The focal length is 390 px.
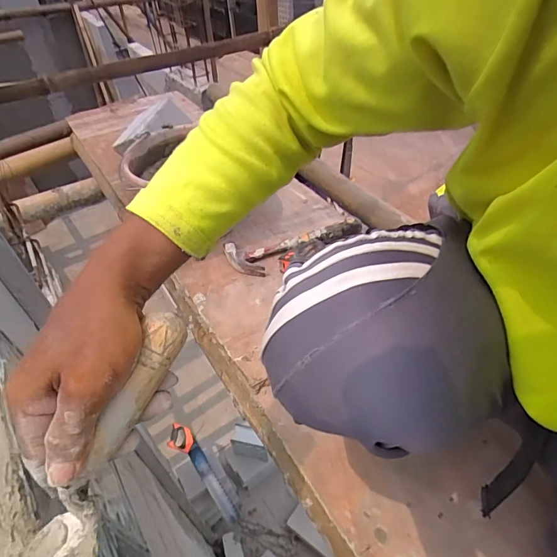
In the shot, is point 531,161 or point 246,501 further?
point 246,501

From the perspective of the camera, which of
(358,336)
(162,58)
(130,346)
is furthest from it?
(162,58)

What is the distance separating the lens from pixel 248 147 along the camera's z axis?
27.6 cm

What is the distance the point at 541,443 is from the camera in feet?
1.029

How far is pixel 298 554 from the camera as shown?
2.084 metres

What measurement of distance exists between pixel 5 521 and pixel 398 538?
396 millimetres

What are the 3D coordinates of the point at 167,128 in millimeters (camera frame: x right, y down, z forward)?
(-226, -306, 799)

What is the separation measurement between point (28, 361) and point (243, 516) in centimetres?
238.4

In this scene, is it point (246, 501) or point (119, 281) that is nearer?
point (119, 281)

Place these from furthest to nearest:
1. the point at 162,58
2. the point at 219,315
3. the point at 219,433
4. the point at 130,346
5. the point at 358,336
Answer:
the point at 219,433 → the point at 162,58 → the point at 219,315 → the point at 130,346 → the point at 358,336

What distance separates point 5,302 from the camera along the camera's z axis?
0.628 m

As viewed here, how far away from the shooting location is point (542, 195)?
17.7 cm

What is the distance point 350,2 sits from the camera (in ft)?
0.725

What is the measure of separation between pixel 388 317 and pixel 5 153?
148.8cm

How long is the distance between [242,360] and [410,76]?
1.542 feet

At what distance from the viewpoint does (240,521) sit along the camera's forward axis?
2.168 metres

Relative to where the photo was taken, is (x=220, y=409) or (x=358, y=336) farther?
(x=220, y=409)

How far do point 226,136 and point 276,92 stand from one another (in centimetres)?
4.6

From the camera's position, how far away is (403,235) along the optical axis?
9.91 inches

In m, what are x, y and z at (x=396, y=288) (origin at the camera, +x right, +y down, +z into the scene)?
(0.060, 0.005, 0.198)

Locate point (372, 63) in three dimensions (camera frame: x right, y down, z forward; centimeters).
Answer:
(5.1, -11.7, 21.3)

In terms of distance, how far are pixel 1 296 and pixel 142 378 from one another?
1.712 ft

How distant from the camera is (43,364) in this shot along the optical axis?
0.211 m
